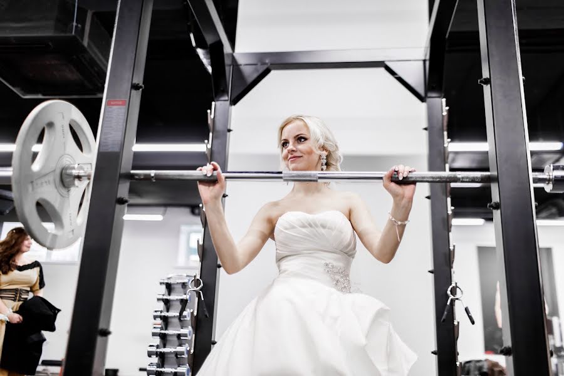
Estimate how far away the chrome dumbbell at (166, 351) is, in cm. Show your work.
Opposite edges: (147, 350), (190, 351)
Physical size ≈ 30.3 cm
Size in pixels = √((190 - 147)² + (351 - 350)²) = 43 px
Focal length ≈ 440 px
Distance from the camera = focal length × physical size / size in pixels = 440 × 30.3 / 43 = 310.0 cm
